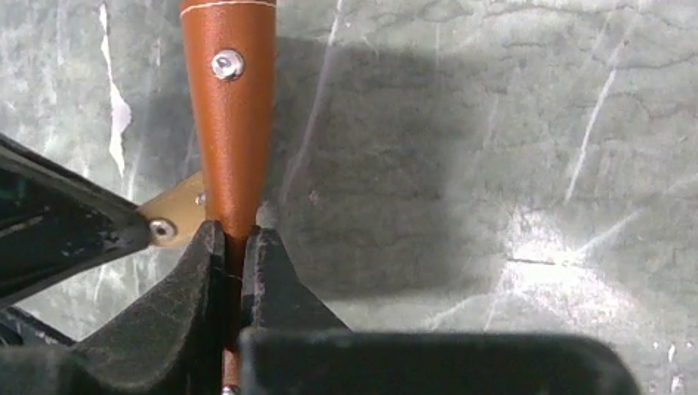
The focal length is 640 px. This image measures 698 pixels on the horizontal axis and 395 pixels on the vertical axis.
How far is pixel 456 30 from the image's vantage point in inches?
6.42

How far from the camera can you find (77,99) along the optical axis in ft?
0.92

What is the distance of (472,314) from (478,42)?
0.07m

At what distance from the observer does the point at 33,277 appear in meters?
0.20

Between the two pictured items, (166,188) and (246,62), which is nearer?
(246,62)

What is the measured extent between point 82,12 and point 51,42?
33mm

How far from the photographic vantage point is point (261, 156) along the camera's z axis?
0.14 meters

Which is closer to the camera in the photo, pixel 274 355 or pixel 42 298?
pixel 274 355

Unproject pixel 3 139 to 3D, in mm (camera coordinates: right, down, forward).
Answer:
(-114, -19, 198)

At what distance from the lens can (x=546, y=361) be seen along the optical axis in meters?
0.04

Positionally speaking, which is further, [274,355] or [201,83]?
[201,83]

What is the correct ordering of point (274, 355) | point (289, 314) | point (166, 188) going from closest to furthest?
point (274, 355) < point (289, 314) < point (166, 188)

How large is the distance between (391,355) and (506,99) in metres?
0.14

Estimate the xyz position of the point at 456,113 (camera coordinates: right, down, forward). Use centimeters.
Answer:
(2.7, -2.2, 16.9)

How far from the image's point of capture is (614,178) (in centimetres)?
14.9

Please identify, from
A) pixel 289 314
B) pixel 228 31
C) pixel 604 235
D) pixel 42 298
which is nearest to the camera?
pixel 289 314

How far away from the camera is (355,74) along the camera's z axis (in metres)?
0.18

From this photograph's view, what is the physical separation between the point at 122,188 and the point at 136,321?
201 millimetres

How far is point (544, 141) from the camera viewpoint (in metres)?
0.16

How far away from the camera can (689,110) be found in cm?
13.7

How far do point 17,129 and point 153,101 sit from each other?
0.13 m

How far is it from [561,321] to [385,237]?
0.172 ft

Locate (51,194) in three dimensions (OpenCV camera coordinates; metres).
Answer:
(-0.097, -0.001, 0.199)
